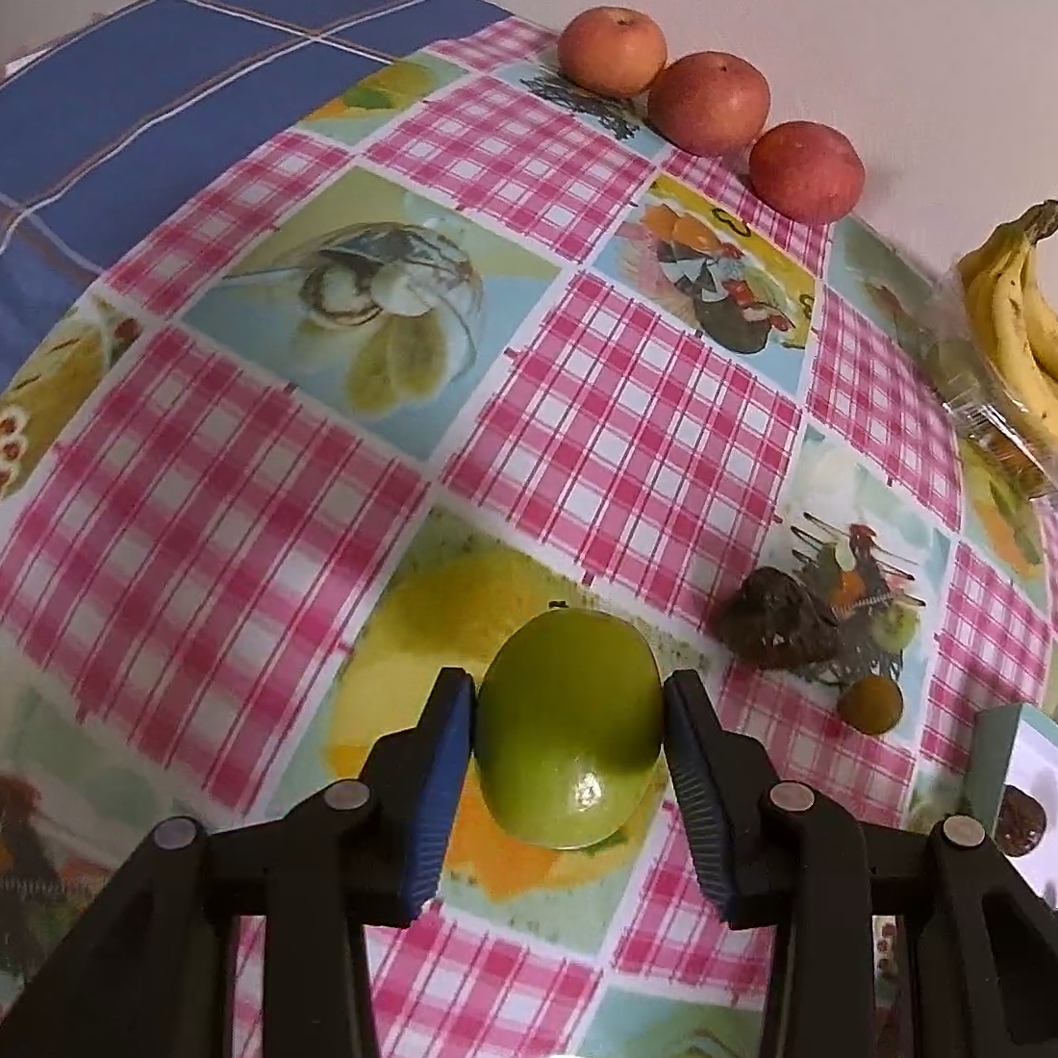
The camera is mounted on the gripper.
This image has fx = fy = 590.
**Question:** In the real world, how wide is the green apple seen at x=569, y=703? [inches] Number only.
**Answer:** 1.4

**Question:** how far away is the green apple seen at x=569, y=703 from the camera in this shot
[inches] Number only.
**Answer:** 4.0

